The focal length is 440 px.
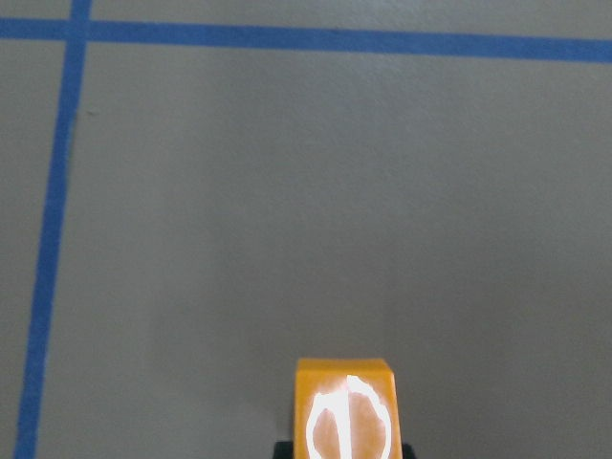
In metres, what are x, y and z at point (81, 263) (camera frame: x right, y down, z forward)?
(-0.098, 0.015, 0.193)

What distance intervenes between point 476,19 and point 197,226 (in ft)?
0.49

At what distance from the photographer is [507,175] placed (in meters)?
0.18

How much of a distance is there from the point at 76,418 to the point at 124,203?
94 mm

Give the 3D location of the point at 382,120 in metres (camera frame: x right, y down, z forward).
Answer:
(0.032, -0.046, 0.189)

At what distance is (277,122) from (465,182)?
0.08 m

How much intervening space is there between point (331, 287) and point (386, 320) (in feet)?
0.09

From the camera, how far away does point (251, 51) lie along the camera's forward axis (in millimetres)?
196

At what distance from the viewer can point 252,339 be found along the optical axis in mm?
185

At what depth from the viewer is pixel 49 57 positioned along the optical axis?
20.2 centimetres

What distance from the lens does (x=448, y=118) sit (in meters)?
0.19

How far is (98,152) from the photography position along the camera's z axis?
197 mm

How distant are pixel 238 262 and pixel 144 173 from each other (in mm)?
58

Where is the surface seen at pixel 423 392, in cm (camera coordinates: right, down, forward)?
(4.7, 6.6, 17.8)

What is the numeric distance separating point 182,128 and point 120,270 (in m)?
0.07

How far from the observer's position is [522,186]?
0.18m

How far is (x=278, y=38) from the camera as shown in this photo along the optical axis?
0.641 feet

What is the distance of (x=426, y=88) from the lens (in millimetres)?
189
